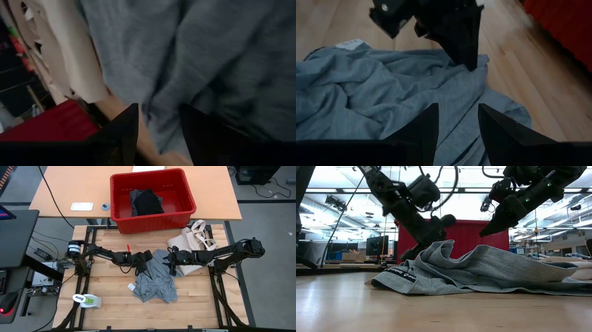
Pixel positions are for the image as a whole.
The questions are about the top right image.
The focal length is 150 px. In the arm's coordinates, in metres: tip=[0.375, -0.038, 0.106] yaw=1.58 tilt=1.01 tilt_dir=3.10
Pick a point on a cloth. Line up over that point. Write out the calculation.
Cloth: at (457, 108)
Going straight down, the gripper lands at: (447, 142)
Gap right in the picture ≈ 0.013 m
Gap up in the picture ≈ 0.043 m
Picture right, in the arm's axes = (cos(yaw), sin(yaw)) = (cos(1.58), sin(1.58)) = (-0.009, 1.000)
Picture up, in the arm's axes = (-sin(yaw), cos(yaw)) = (-1.000, -0.009)
Move = gap right * picture right + gap up * picture up = 0.013 * (-0.009, 1.000) + 0.043 * (-1.000, -0.009) = (-0.043, 0.013) m
Target = tip + move = (0.375, -0.038) + (-0.043, 0.013) = (0.332, -0.025) m
Length of the move = sqrt((-0.043)^2 + 0.013^2) = 0.045 m
Lined up already (within 0.02 m)? 0.045 >= 0.02, so no
